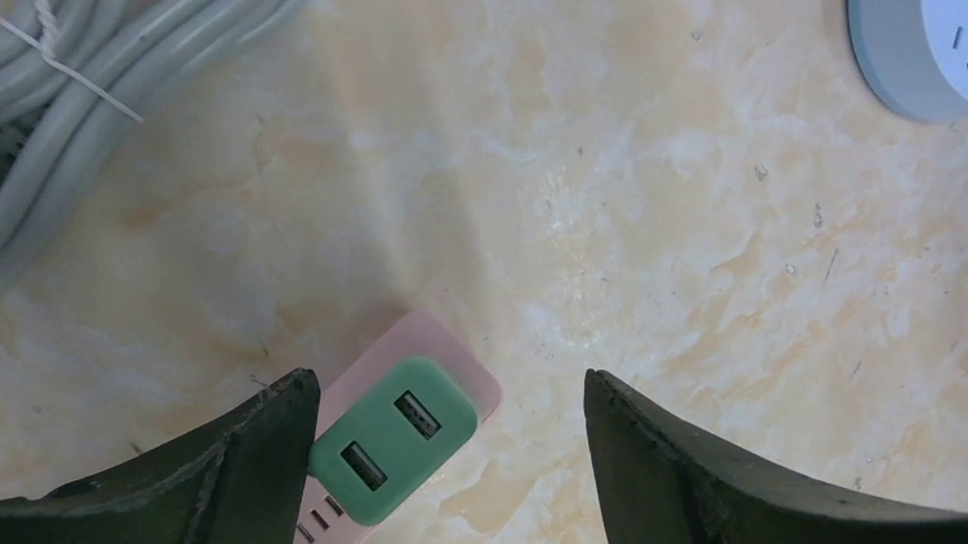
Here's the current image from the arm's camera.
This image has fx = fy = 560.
Q1. Check whether the green plug at 402,436 lies right of the TCP.
A1. No

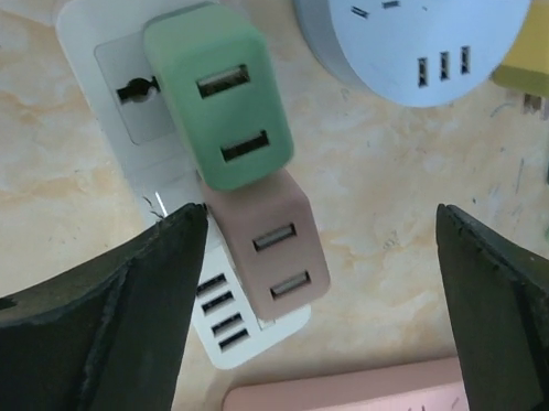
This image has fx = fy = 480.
Q2. Check whether the yellow adapter at 544,47 lies right of the TCP.
A2. Yes

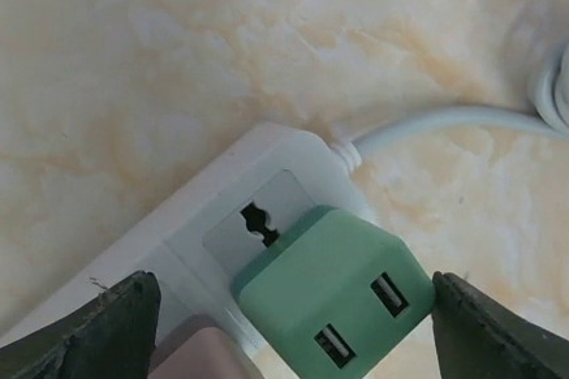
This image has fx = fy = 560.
Q3. Check whether the white power strip at 168,233 lies right of the TCP.
A3. No

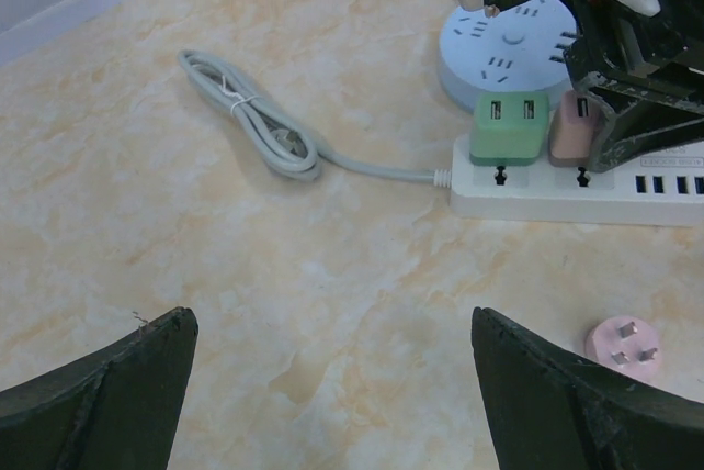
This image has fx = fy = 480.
Q4. Check whether the strip at 588,188 lies right of the TCP.
A4. Yes

